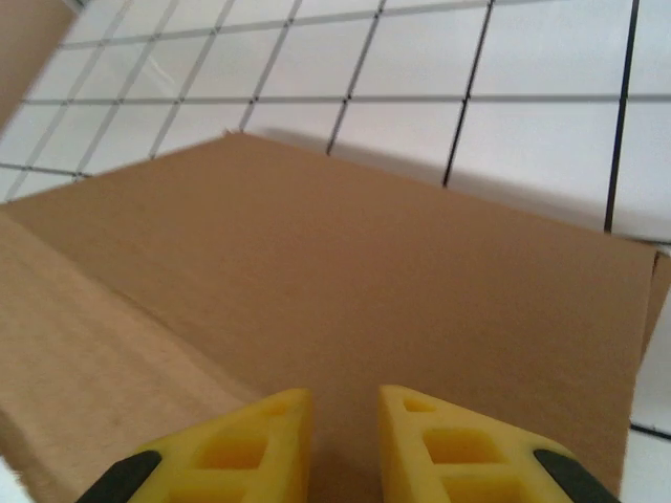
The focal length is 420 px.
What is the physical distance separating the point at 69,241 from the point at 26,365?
59mm

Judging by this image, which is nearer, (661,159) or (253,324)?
(253,324)

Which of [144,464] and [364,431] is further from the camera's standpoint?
[364,431]

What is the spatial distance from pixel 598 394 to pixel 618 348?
0.027 meters

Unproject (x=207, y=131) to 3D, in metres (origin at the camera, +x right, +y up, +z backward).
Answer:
(-0.125, 0.121, -0.403)

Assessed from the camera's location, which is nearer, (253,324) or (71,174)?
(253,324)

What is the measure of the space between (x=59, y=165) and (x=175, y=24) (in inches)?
8.65

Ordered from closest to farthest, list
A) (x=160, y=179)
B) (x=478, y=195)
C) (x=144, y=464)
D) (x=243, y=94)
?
(x=144, y=464) → (x=160, y=179) → (x=478, y=195) → (x=243, y=94)

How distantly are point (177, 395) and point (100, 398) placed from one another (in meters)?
0.024

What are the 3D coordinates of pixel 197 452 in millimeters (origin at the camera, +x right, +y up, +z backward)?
(-22, -31, -66)

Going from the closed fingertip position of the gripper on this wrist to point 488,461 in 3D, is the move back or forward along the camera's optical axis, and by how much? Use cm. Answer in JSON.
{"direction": "back", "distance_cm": 2.7}

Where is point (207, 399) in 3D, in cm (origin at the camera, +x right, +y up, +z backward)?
(-3.5, -4.0, -11.4)

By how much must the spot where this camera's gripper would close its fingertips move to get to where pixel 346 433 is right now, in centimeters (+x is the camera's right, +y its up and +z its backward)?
(0.1, -1.1, -1.3)

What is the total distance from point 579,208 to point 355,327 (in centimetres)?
18.5

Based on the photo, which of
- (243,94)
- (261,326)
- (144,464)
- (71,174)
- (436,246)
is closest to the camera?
(144,464)

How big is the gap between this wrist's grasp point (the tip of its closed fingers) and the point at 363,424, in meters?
0.019

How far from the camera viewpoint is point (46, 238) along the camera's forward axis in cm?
17.4

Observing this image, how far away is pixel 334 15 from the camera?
1.322ft

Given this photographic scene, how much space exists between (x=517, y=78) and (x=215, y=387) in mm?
300

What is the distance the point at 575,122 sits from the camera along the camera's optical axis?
0.271 metres

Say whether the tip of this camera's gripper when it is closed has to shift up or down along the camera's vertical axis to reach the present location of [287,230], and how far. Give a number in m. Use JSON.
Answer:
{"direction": "up", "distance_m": 0.046}

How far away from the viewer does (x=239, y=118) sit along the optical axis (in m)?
0.393

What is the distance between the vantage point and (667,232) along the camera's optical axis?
0.744ft

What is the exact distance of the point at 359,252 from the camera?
0.181 metres

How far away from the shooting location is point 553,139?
0.272 m

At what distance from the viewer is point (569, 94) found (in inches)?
11.04

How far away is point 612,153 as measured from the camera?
0.835 feet
